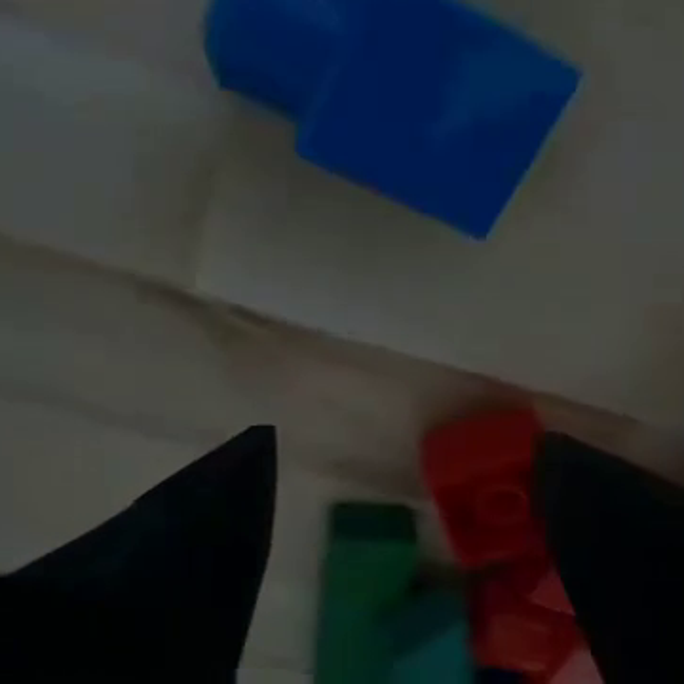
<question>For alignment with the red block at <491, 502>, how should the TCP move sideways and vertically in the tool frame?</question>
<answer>26 mm right; 41 mm down</answer>
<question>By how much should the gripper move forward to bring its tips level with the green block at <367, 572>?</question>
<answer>49 mm</answer>
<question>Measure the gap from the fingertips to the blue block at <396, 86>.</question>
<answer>60 mm</answer>
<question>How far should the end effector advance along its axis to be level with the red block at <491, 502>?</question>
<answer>42 mm</answer>
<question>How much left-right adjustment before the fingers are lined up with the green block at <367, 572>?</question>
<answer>6 mm left</answer>
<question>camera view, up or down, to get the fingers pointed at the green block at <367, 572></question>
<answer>down</answer>
